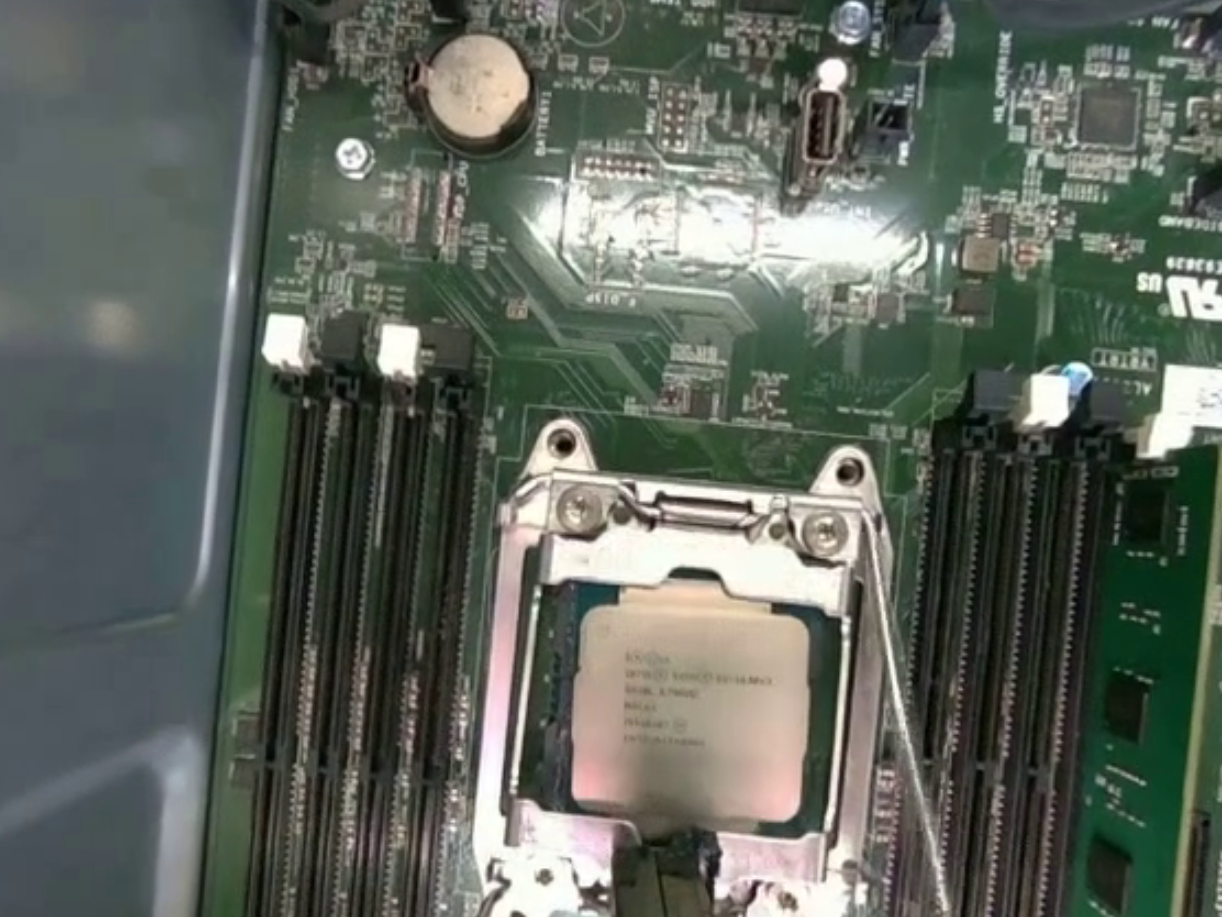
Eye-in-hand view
Prompt: Is the chip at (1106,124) thinner than 2.5 cm across? Reply YES or NO.
Response: YES

Prompt: To get to the chip, what vertical direction in the photo does the white label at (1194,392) need to move in?
Response: up

Prompt: camera fixed. does the white label move left or right to get centred horizontally?
Response: left

